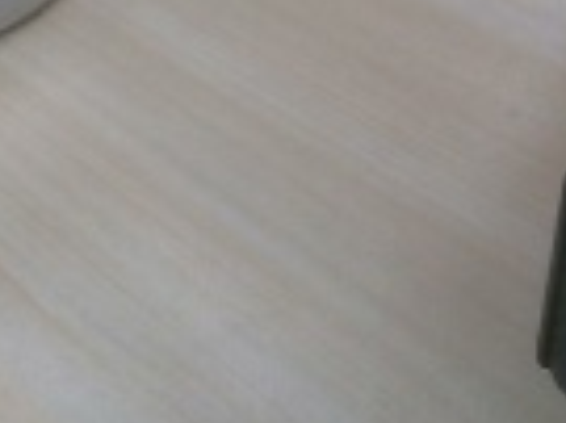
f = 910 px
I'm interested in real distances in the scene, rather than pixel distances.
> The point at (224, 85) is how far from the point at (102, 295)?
5.9 centimetres
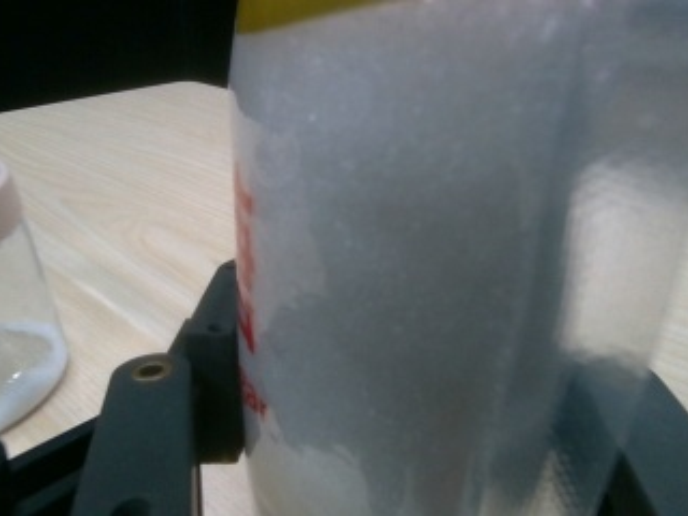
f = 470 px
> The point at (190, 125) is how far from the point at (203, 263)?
27.6 centimetres
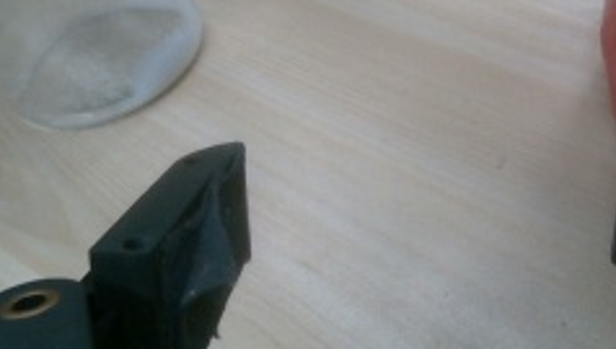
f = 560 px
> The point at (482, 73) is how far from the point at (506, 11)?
3.5 centimetres
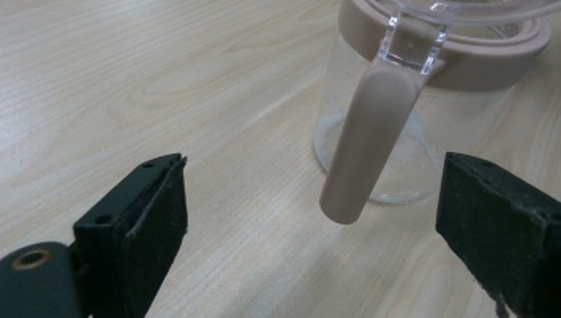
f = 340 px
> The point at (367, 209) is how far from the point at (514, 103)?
16.4 centimetres
